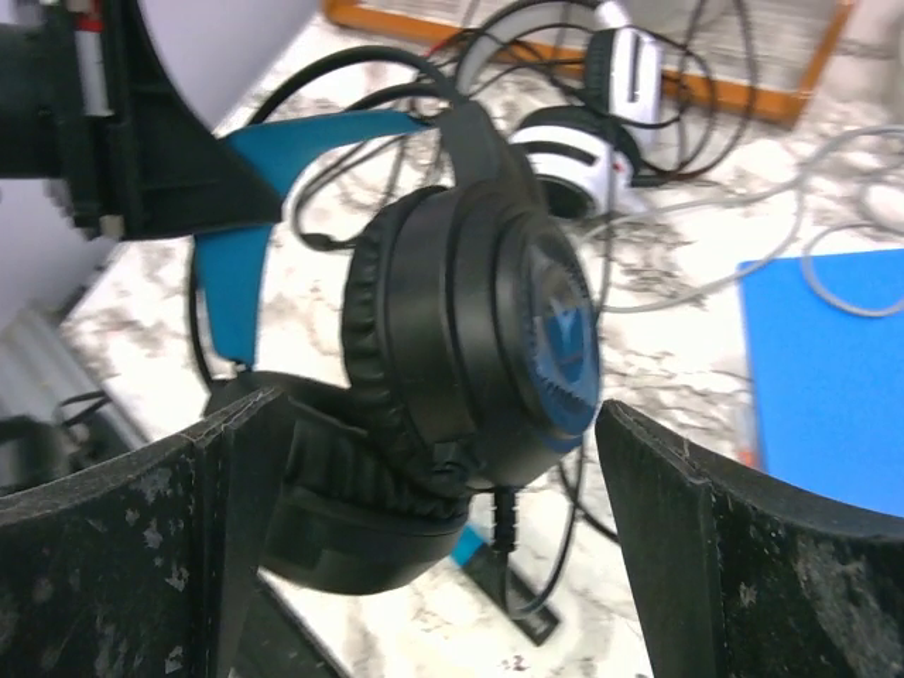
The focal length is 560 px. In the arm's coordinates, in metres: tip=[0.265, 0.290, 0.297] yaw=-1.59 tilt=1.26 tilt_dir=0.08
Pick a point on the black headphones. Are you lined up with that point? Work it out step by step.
Black headphones: at (472, 342)
Where the gripper would land if lowered vertically: (436, 416)
Error right in the picture ≈ 0.014 m
Error up in the picture ≈ 0.015 m
Picture right, in the arm's axes = (cos(yaw), sin(yaw)) = (cos(-1.59), sin(-1.59)) = (-0.019, -1.000)
Picture up, in the arm's axes = (-sin(yaw), cos(yaw)) = (1.000, -0.019)
Move = error right × picture right + error up × picture up = 0.014 × (-0.019, -1.000) + 0.015 × (1.000, -0.019) = (0.015, -0.014) m
Target = tip + move = (0.265, 0.290) + (0.015, -0.014) = (0.280, 0.276) m
Distance to move = √(0.015² + (-0.014)²) = 0.021 m
Lined up (within 0.02 m)? 0.021 ≥ 0.02, so no
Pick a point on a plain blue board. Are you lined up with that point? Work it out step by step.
Plain blue board: at (827, 366)
Where the gripper would land if lowered vertically: (436, 416)
Error right in the picture ≈ 0.183 m
Error up in the picture ≈ 0.081 m
Picture right, in the arm's axes = (cos(yaw), sin(yaw)) = (cos(-1.59), sin(-1.59)) = (-0.019, -1.000)
Picture up, in the arm's axes = (-sin(yaw), cos(yaw)) = (1.000, -0.019)
Move = error right × picture right + error up × picture up = 0.183 × (-0.019, -1.000) + 0.081 × (1.000, -0.019) = (0.078, -0.185) m
Target = tip + move = (0.265, 0.290) + (0.078, -0.185) = (0.343, 0.105) m
Distance to move = √(0.078² + (-0.185)²) = 0.201 m
Lined up (within 0.02 m)? 0.201 ≥ 0.02, so no
